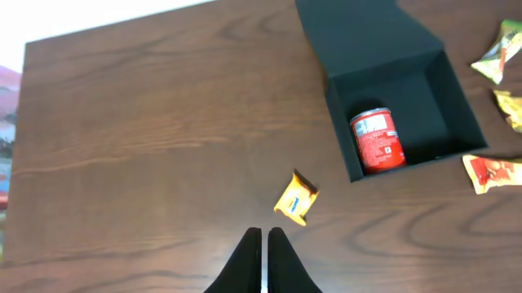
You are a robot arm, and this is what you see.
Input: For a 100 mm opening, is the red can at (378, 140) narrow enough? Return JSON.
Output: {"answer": true}
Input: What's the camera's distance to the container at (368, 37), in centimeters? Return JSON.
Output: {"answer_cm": 48.5}
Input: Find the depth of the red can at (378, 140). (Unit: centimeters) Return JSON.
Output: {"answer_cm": 43.0}
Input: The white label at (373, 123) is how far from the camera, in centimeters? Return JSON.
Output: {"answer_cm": 43.8}
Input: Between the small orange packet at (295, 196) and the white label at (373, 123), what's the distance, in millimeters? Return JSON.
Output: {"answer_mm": 181}
